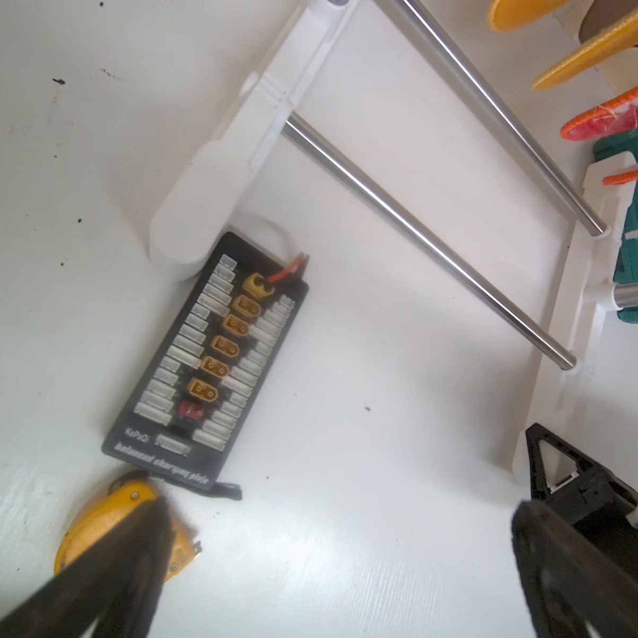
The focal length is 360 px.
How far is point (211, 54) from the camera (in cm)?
25.0
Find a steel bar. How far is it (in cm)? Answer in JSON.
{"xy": [299, 131], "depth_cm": 27.7}
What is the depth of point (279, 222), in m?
0.267
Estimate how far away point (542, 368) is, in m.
0.402
